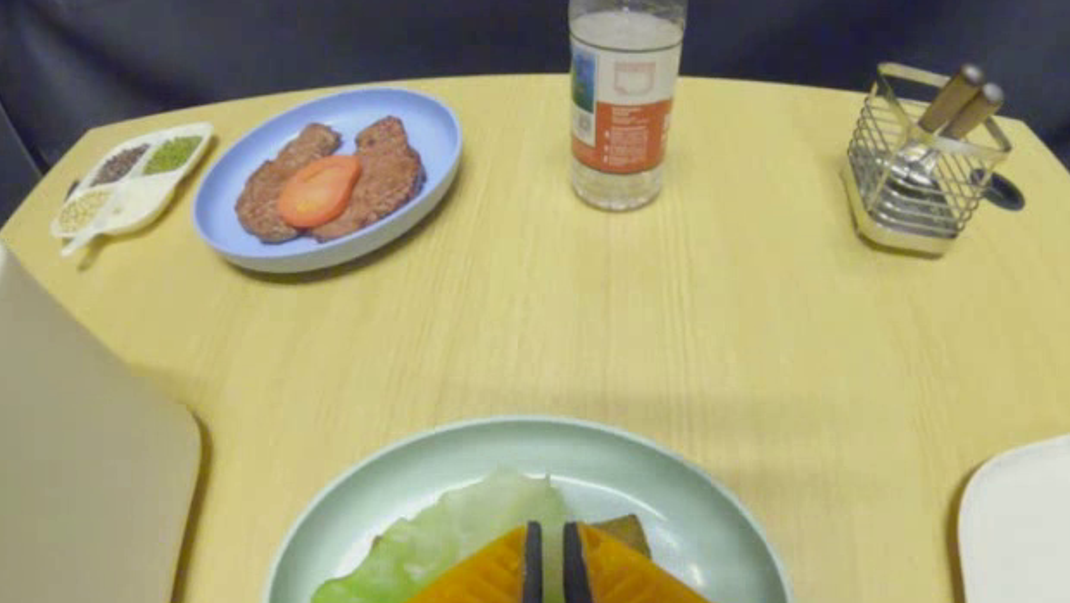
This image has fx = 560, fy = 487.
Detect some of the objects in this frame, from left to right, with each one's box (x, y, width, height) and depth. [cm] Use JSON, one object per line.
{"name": "white divided sauce dish", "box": [50, 123, 164, 131], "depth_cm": 36.7}
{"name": "blue plate", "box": [193, 86, 270, 187], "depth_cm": 40.7}
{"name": "brown meat patty", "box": [235, 123, 107, 121], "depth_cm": 35.0}
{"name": "tomato slice", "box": [276, 154, 85, 76], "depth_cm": 34.6}
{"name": "brown meat patty", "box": [311, 116, 114, 126], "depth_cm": 37.0}
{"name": "metal wire basket", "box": [842, 64, 169, 192], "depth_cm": 29.6}

